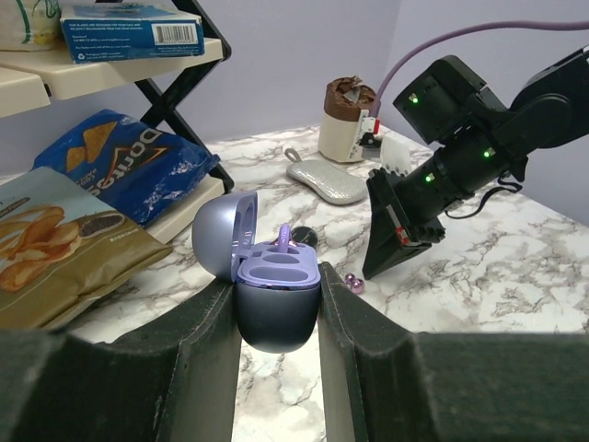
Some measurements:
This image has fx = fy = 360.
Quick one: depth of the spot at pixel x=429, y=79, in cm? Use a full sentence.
The camera sees the spot at pixel x=429, y=79 at a depth of 34.0 cm.
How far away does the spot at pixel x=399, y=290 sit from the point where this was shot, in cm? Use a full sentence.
The camera sees the spot at pixel x=399, y=290 at a depth of 44.5 cm.
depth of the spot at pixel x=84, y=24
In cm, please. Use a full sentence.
The distance from the camera to the spot at pixel x=84, y=24 is 29.1 cm.
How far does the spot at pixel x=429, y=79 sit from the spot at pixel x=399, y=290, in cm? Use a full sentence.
A straight line from the spot at pixel x=399, y=290 to the spot at pixel x=429, y=79 would be 24.2 cm long.
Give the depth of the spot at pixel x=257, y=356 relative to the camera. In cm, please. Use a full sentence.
The spot at pixel x=257, y=356 is at a depth of 35.3 cm.
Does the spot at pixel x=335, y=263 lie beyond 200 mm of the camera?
yes
